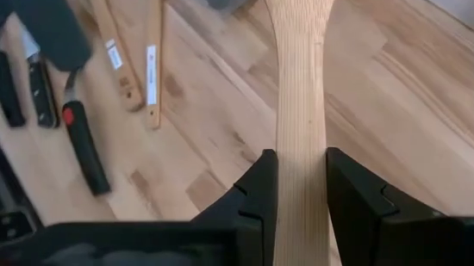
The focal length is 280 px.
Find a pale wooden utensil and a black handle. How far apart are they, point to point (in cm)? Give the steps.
Pale wooden utensil: at (154, 15), depth ≈ 34.9 cm
Black handle: at (74, 114), depth ≈ 32.7 cm
Difference in the image plane ≈ 15.3 cm
Depth difference = 34.9 - 32.7 = 2.2 cm
Total distance = √(difference in the image plane² + depth difference²) = √(15.3² + 2.2²) = 15.5 cm
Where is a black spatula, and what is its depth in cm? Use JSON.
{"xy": [41, 7], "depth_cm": 35.9}
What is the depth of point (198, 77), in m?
0.32
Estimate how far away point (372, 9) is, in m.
0.28
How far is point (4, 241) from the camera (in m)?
0.32
